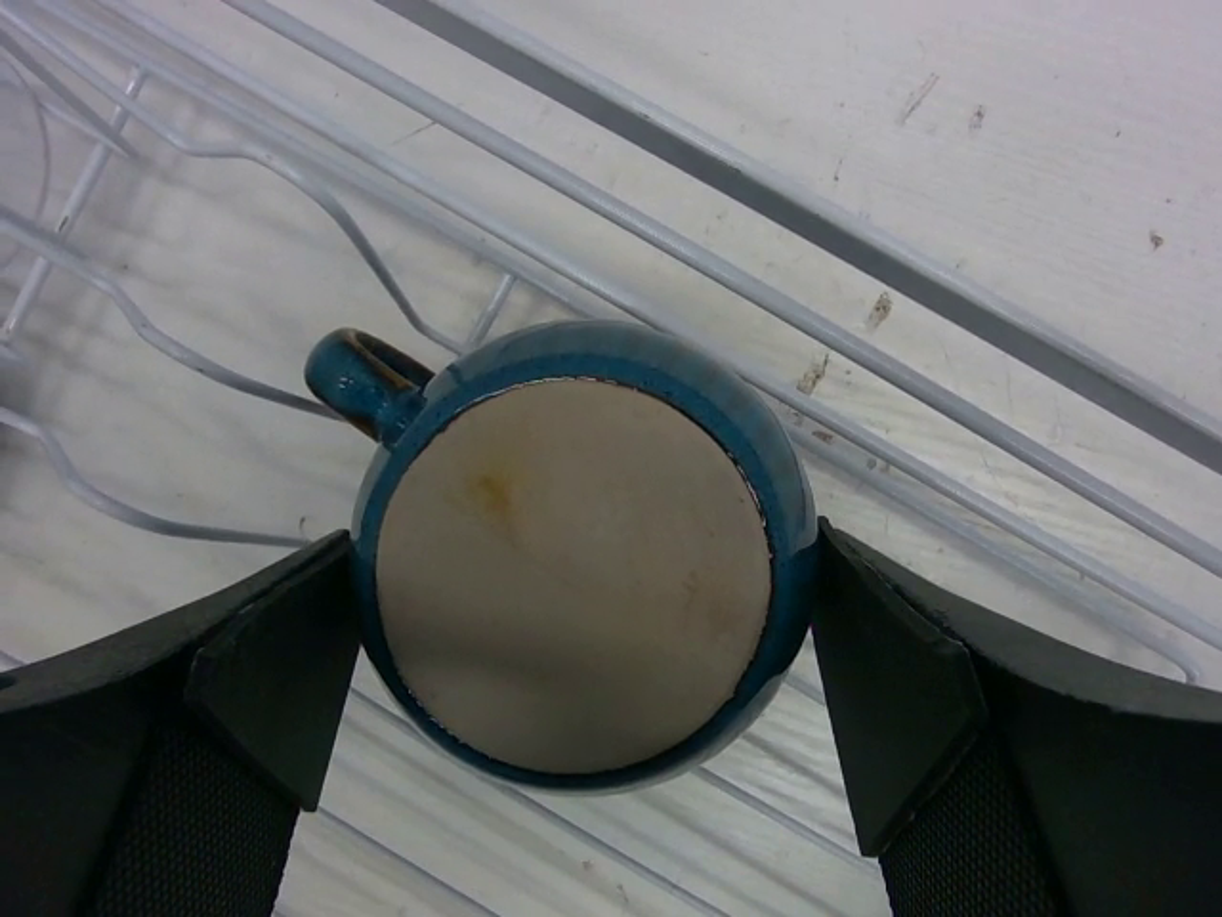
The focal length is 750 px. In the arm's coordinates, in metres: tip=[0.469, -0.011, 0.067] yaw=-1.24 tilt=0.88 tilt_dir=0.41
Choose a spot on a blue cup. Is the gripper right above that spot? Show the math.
Blue cup: at (583, 524)
Spot straight below the gripper: (581, 587)
Offset right in the picture ~ 0.004 m
Offset up in the picture ~ 0.014 m
Picture right, in the arm's axes = (cos(yaw), sin(yaw)) = (cos(-1.24), sin(-1.24)) = (0.325, -0.946)
Picture up, in the arm's axes = (-sin(yaw), cos(yaw)) = (0.946, 0.325)
Move = offset right * picture right + offset up * picture up = 0.004 * (0.325, -0.946) + 0.014 * (0.946, 0.325) = (0.015, 0.001) m
Goal = tip + move = (0.469, -0.011) + (0.015, 0.001) = (0.484, -0.010) m
Length of the move = sqrt(0.015**2 + 0.001**2) = 0.015 m
Lined up (within 0.02 m)? 0.015 < 0.02, so yes
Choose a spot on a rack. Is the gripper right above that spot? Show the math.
Rack: at (298, 144)
Spot straight below the gripper: (581, 587)
Offset right in the picture ~ -0.087 m
Offset up in the picture ~ 0.116 m
Picture right, in the arm's axes = (cos(yaw), sin(yaw)) = (cos(-1.24), sin(-1.24)) = (0.325, -0.946)
Picture up, in the arm's axes = (-sin(yaw), cos(yaw)) = (0.946, 0.325)
Move = offset right * picture right + offset up * picture up = -0.087 * (0.325, -0.946) + 0.116 * (0.946, 0.325) = (0.081, 0.120) m
Goal = tip + move = (0.469, -0.011) + (0.081, 0.120) = (0.550, 0.109) m
Length of the move = sqrt(0.081**2 + 0.120**2) = 0.145 m
Lined up (within 0.02 m)? 0.145 >= 0.02, so no
